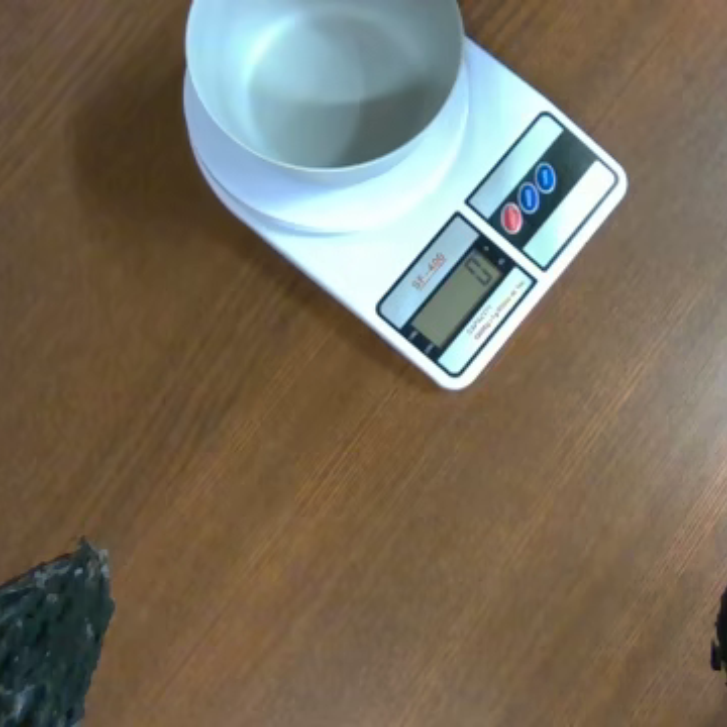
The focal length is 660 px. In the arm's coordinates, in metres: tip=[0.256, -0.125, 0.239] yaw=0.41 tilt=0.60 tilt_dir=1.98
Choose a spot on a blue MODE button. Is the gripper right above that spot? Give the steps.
Blue MODE button: at (548, 178)
Going straight down, the gripper lands at: (420, 498)
Error right in the image ≈ 0.066 m
Error up in the image ≈ 0.167 m
Image right, in the arm's axes = (cos(yaw), sin(yaw)) = (cos(0.41), sin(0.41)) = (0.917, 0.399)
Image up, in the arm's axes = (-sin(yaw), cos(yaw)) = (-0.399, 0.917)
Move = error right × image right + error up × image up = 0.066 × (0.917, 0.399) + 0.167 × (-0.399, 0.917) = (-0.006, 0.179) m
Goal = tip + move = (0.256, -0.125) + (-0.006, 0.179) = (0.250, 0.054) m
Distance to move = √((-0.006)² + 0.179²) = 0.179 m
Lined up (within 0.02 m)? 0.179 ≥ 0.02, so no
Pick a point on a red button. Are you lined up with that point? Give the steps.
Red button: at (511, 215)
Going straight down, the gripper lands at: (420, 498)
Error right in the image ≈ 0.046 m
Error up in the image ≈ 0.147 m
Image right, in the arm's axes = (cos(yaw), sin(yaw)) = (cos(0.41), sin(0.41)) = (0.917, 0.399)
Image up, in the arm's axes = (-sin(yaw), cos(yaw)) = (-0.399, 0.917)
Move = error right × image right + error up × image up = 0.046 × (0.917, 0.399) + 0.147 × (-0.399, 0.917) = (-0.016, 0.153) m
Goal = tip + move = (0.256, -0.125) + (-0.016, 0.153) = (0.240, 0.028) m
Distance to move = √((-0.016)² + 0.153²) = 0.154 m
Lined up (within 0.02 m)? 0.154 ≥ 0.02, so no
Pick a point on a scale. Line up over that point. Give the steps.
Scale: at (439, 243)
Going straight down, the gripper lands at: (420, 498)
Error right in the image ≈ 0.009 m
Error up in the image ≈ 0.130 m
Image right, in the arm's axes = (cos(yaw), sin(yaw)) = (cos(0.41), sin(0.41)) = (0.917, 0.399)
Image up, in the arm's axes = (-sin(yaw), cos(yaw)) = (-0.399, 0.917)
Move = error right × image right + error up × image up = 0.009 × (0.917, 0.399) + 0.130 × (-0.399, 0.917) = (-0.044, 0.123) m
Goal = tip + move = (0.256, -0.125) + (-0.044, 0.123) = (0.212, -0.002) m
Distance to move = √((-0.044)² + 0.123²) = 0.131 m
Already lined up (within 0.02 m)? 0.131 ≥ 0.02, so no
